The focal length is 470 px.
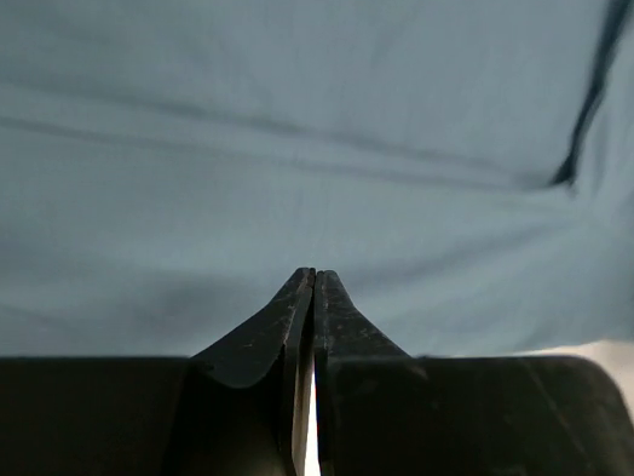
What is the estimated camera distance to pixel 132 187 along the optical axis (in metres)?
0.19

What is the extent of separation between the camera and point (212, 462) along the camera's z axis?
0.139 feet

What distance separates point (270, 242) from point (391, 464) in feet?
0.60

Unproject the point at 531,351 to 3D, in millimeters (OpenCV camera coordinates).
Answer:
(130, 69, 283)

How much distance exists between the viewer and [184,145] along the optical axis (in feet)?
0.62

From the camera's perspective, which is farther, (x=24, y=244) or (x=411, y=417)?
(x=24, y=244)

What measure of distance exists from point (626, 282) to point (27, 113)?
1.119 feet

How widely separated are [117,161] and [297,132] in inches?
2.88

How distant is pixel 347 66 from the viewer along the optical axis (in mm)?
207

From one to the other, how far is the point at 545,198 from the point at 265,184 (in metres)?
0.16

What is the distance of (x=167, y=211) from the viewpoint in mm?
193

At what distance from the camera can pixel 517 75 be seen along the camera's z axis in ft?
0.79

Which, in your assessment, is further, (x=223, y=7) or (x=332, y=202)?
(x=332, y=202)

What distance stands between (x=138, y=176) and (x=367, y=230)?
0.340ft

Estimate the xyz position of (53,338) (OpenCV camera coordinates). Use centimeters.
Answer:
(-10.2, 3.9, 18.6)

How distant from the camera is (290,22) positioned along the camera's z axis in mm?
195

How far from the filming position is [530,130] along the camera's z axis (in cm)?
24.9

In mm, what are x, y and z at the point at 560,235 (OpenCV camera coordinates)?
(143, -1, 271)

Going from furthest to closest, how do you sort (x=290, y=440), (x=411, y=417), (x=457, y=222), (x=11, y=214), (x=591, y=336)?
(x=591, y=336), (x=457, y=222), (x=11, y=214), (x=290, y=440), (x=411, y=417)

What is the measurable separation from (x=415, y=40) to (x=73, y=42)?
14.3 centimetres

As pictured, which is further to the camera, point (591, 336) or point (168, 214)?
point (591, 336)

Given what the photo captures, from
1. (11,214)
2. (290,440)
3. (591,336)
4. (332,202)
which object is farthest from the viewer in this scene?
(591,336)

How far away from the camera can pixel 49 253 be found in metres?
0.18
